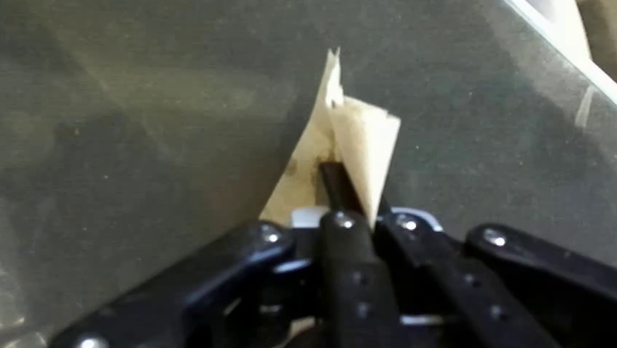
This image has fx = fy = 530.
the paper located at (367,137)-the counter located at (185,13) closer to camera ... The paper
the point at (81,343)-the point at (210,30) closer to camera ... The point at (81,343)
the point at (341,194)-the point at (57,323) closer to camera ... The point at (341,194)
est. distance the point at (65,65) to the point at (161,60) ... 4.3 centimeters
